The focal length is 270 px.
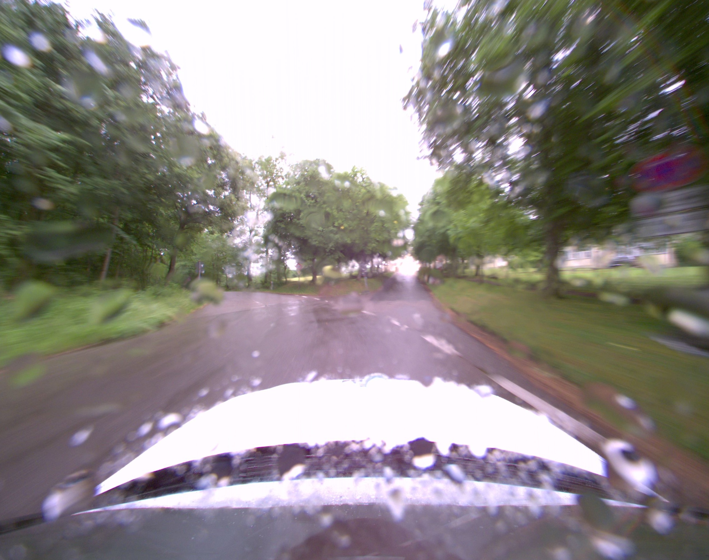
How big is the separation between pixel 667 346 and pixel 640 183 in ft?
8.42

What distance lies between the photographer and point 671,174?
13.6 feet

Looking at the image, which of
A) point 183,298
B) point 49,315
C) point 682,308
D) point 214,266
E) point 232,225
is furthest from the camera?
point 214,266

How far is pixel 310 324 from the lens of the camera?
29.7 feet

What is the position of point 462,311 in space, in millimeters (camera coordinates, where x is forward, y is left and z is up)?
(10720, -4158, -1334)

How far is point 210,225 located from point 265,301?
10.1 m

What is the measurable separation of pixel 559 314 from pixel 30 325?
1416 centimetres

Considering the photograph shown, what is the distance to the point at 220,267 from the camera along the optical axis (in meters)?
52.7

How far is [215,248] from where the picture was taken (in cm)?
5326

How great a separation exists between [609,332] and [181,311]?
1550 cm

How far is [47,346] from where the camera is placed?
19.8ft

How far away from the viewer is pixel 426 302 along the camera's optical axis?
1688 cm

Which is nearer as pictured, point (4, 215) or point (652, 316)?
point (652, 316)

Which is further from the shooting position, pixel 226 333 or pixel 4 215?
pixel 4 215

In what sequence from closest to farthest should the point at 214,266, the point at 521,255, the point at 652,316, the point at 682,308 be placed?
the point at 652,316, the point at 682,308, the point at 521,255, the point at 214,266

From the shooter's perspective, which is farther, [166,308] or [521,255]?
[521,255]

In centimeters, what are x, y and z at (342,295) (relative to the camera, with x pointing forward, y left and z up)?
(2326, 145, -151)

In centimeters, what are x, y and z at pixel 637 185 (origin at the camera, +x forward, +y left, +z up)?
(436, -456, 151)

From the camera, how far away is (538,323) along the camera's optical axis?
6315 mm

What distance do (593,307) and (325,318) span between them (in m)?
8.54

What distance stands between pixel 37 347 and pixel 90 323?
4.91ft

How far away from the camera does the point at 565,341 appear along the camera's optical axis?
486 centimetres

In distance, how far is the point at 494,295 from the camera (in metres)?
12.0
